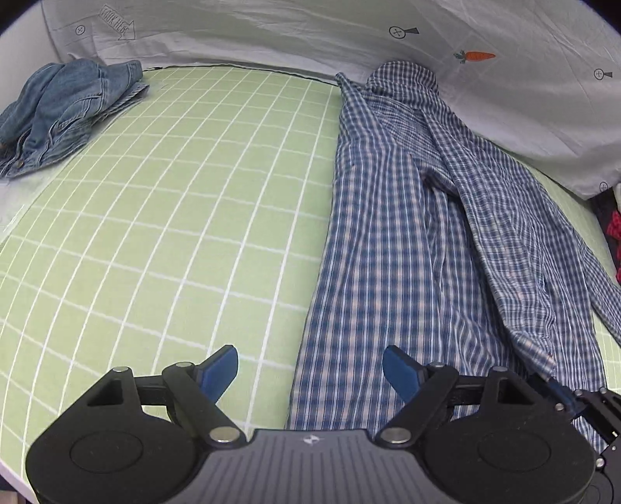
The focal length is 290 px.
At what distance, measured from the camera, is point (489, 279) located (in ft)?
0.798

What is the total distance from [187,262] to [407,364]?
0.192 meters

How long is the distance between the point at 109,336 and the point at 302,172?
24.9cm

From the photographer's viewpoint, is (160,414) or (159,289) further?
(159,289)

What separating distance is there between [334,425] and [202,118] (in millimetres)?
387

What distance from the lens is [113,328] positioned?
18.5cm

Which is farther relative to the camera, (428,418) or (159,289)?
(159,289)

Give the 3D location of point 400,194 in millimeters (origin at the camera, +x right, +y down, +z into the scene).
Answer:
(84, -55, 259)

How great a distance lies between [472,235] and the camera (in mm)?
276

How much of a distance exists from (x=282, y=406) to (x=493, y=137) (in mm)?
582

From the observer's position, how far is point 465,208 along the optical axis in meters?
0.280

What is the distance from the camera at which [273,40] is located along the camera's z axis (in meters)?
0.432

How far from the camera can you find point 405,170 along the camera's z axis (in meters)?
0.276

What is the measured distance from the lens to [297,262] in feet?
0.802

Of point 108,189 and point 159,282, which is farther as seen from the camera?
point 108,189

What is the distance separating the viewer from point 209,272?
0.226 meters

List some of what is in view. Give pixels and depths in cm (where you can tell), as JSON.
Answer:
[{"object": "blue-and-white checked shirt", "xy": [420, 232], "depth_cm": 23.9}, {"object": "crumpled denim garment", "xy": [58, 112]}, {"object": "green gridded mat", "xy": [174, 193], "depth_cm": 26.8}]

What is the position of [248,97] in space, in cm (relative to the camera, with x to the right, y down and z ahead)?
(-9.4, -24.1, 39.5)
